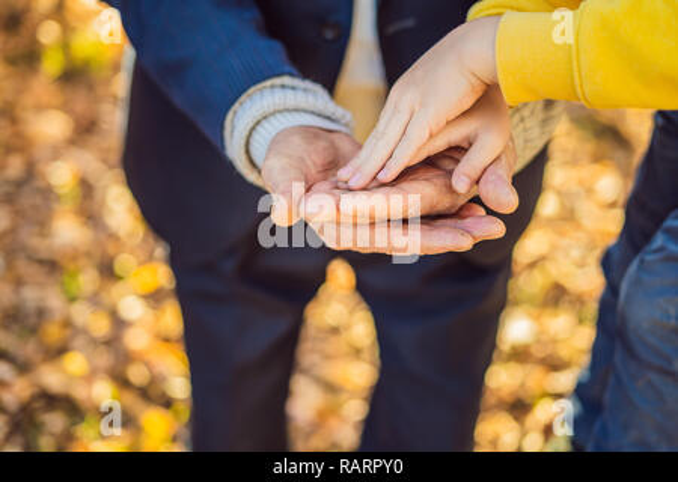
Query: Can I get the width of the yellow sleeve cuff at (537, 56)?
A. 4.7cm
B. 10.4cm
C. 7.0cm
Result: C.
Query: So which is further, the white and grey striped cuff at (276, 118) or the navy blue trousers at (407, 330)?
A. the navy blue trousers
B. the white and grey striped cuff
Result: A.
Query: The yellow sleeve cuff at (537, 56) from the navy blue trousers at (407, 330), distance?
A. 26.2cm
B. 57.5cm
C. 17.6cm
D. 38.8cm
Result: D.
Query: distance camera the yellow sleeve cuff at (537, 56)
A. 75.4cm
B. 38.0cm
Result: A.
